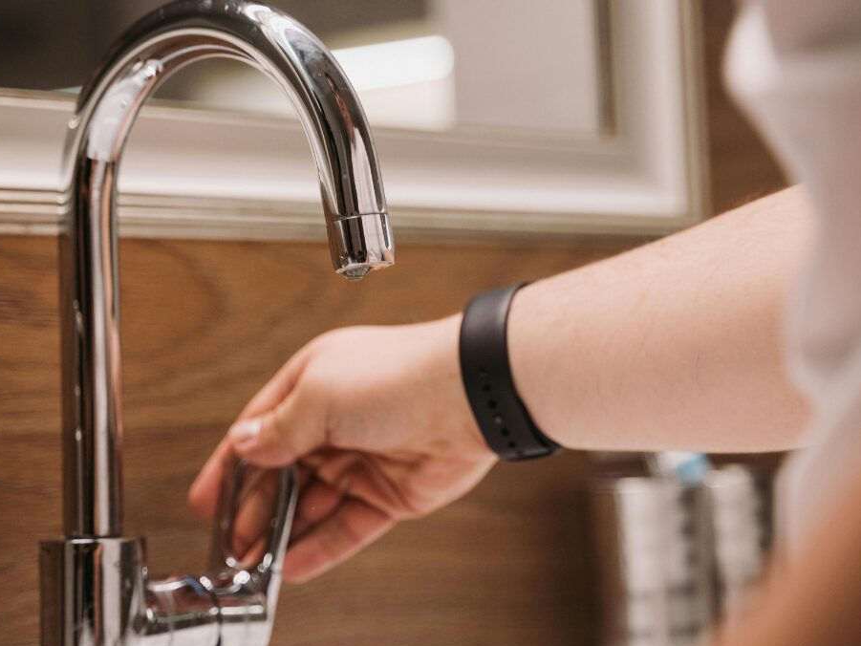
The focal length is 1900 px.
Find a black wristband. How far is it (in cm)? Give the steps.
Pixel: (497, 379)
Edges: (476, 297), (518, 461)
Span in the image = √((518 - 476)² + (461 - 297)²) = 169 px
Physical span ≈ 6.3 cm
Depth = focal length · physical span / span in the image = 1900 · 6.3 / 169 = 70.8 cm
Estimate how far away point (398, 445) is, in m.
0.73
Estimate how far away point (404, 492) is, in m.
0.75
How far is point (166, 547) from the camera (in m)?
0.74
